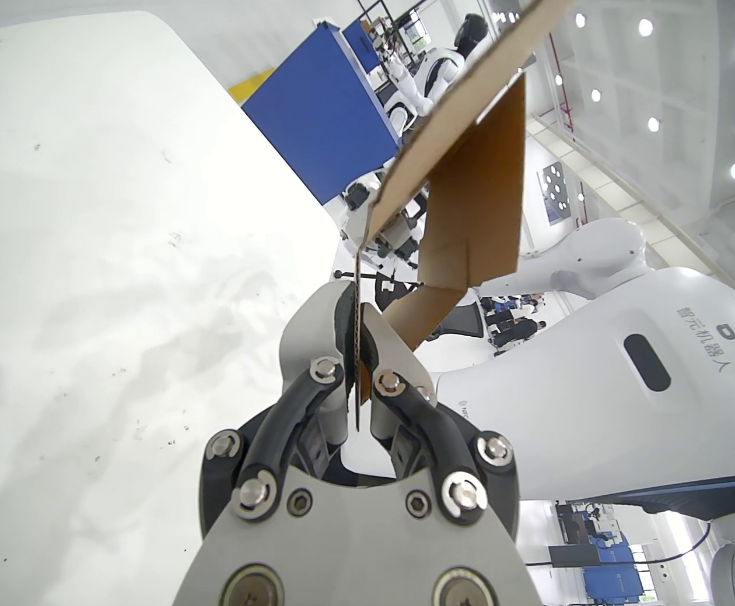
(1) From where this photo was taken, how far away is the blue partition located at x=319, y=122? Round it.
Solution: 135cm from the camera.
(2) Depth to the surface at x=612, y=171, please. Round it.
Solution: Depth: 519cm.
(3) Measure the surface at x=286, y=105 to the blue partition located at x=319, y=122, straight line. Round it.
Solution: Straight line: 18cm.
